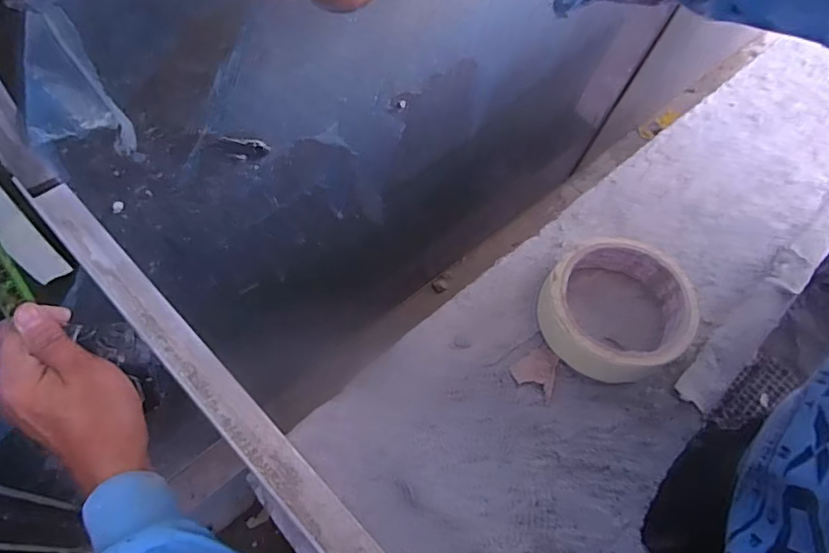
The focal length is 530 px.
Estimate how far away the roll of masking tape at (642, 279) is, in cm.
32.8
